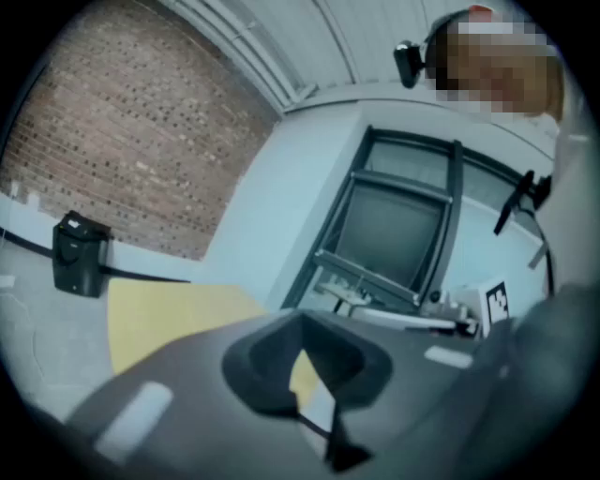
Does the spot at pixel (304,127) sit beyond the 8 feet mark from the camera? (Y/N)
N

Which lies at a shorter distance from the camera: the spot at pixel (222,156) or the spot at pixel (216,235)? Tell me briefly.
Going with the spot at pixel (222,156).

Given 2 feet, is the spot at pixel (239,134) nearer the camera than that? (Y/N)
N

